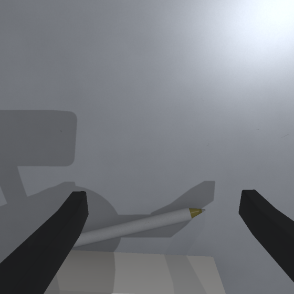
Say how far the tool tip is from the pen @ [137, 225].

4.5 centimetres

